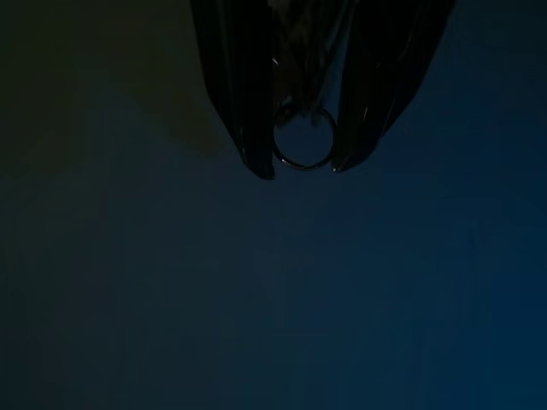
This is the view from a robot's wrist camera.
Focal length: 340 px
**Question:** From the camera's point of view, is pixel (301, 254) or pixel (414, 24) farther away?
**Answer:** pixel (301, 254)

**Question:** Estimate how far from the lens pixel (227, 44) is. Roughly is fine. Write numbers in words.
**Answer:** sixty-five millimetres

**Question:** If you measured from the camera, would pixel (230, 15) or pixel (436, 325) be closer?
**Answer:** pixel (230, 15)

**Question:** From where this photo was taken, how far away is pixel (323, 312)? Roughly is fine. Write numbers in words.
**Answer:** one hundred forty-six millimetres

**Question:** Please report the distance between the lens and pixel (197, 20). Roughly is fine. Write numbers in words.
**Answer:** sixty-six millimetres

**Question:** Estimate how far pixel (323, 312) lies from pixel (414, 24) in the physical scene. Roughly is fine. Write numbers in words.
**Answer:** one hundred fifteen millimetres

